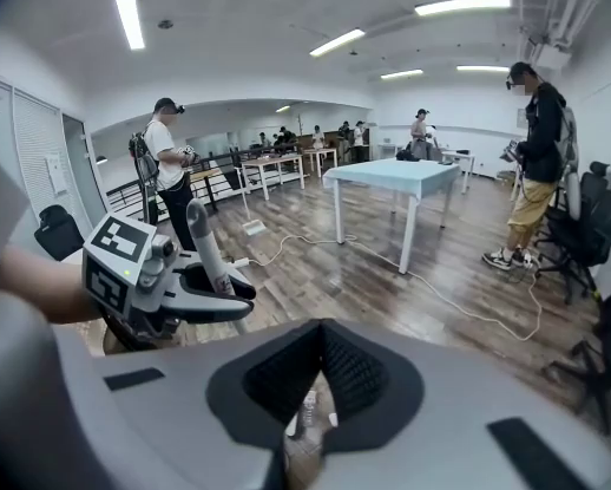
As the crow flies, the thin pale stick at pixel (214, 261) to the table at pixel (399, 178) is 112 centimeters.
Measured from the camera, the surface at (465, 265) is 122 centimeters away.
Of the pair the thin pale stick at pixel (214, 261) and the surface at (229, 80), the one farther out is the surface at (229, 80).
The table at pixel (399, 178) is at a depth of 96 centimeters.
